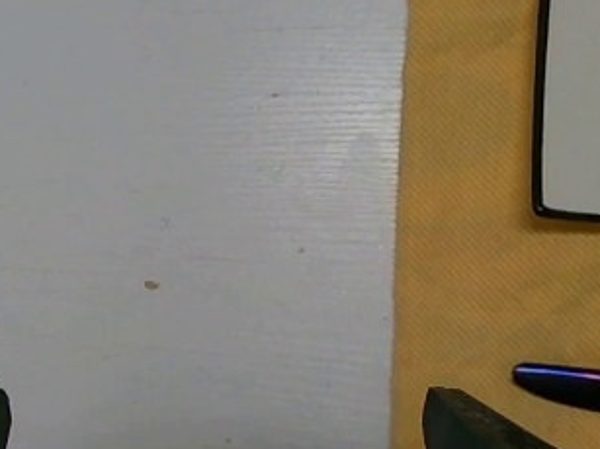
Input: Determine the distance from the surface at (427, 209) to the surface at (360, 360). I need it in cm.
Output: Roughly 7.0 cm.
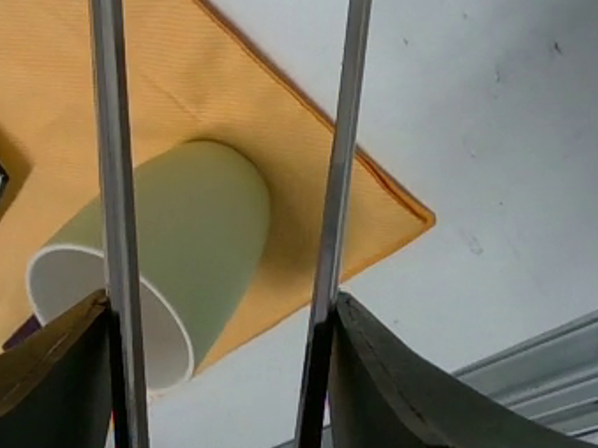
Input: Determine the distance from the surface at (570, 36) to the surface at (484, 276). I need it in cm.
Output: Roughly 11.6 cm.
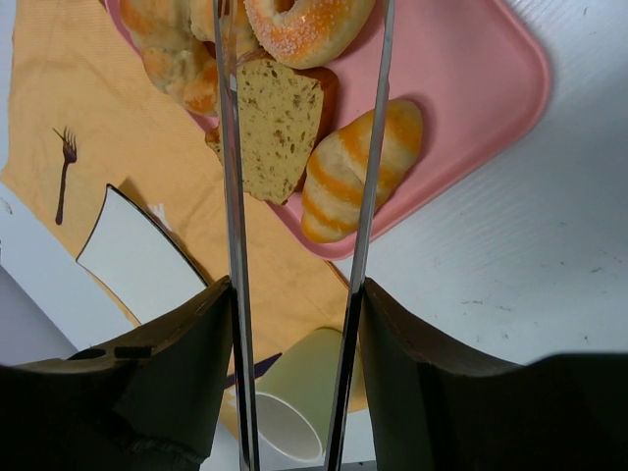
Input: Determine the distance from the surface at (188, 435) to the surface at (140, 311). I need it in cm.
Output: Roughly 53.5 cm.
